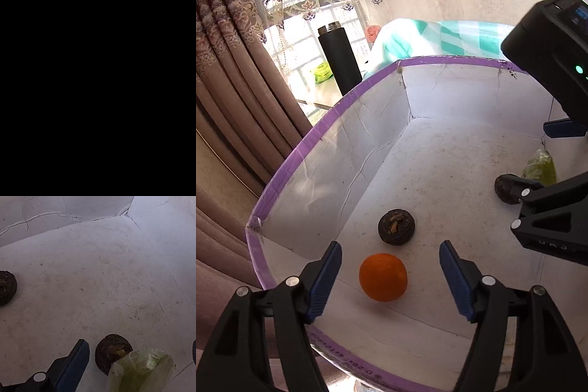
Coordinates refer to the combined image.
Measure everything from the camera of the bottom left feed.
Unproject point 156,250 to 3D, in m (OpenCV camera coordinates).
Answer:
(0.083, -0.064, 0.241)

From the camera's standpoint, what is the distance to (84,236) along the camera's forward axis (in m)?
0.239

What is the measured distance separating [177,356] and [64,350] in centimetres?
12.4

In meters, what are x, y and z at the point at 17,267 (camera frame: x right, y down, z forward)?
(-0.103, -0.032, 0.206)

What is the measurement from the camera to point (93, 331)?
183 millimetres

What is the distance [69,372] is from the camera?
8.9 centimetres

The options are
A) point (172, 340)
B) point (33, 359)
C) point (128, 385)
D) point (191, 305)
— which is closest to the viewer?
point (128, 385)

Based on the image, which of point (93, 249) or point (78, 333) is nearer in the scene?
point (78, 333)

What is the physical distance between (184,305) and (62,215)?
206 mm

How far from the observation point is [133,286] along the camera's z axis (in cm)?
21.2

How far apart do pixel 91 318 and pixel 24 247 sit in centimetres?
13.4

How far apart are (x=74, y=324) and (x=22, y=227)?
0.480 ft

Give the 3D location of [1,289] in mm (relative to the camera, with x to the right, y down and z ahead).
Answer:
(-104, -5, 169)

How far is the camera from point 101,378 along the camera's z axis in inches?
6.33

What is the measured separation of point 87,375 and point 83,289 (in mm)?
93

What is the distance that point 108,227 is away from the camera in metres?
0.252

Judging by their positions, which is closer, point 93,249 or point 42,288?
point 42,288

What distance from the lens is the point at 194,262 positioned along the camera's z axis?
7.53 inches

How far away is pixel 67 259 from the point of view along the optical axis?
21.9cm

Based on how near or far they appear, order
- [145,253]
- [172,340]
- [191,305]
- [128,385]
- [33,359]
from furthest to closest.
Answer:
[145,253] → [191,305] → [172,340] → [33,359] → [128,385]

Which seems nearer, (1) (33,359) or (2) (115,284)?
(1) (33,359)

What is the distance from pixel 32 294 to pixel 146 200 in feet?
0.640

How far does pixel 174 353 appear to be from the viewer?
179 mm
